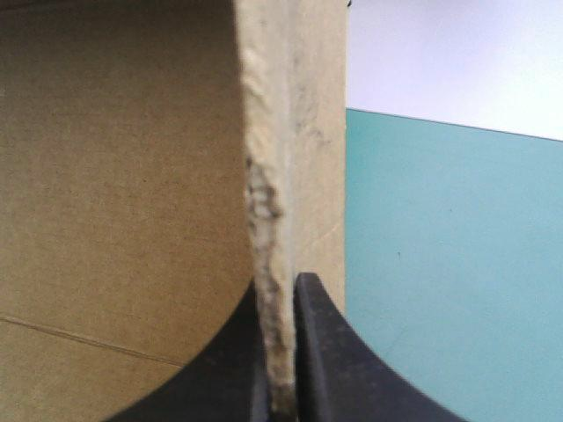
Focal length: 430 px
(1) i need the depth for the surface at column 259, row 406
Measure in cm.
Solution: About 6.3cm from the camera.
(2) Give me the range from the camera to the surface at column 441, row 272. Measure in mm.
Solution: Close to 504mm.
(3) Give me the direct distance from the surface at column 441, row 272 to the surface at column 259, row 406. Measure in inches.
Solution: It's about 19.1in.
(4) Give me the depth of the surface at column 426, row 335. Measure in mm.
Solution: Depth: 469mm.
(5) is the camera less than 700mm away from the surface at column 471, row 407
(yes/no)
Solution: yes
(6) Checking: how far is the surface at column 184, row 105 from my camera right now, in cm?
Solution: I'd say 20.0cm.
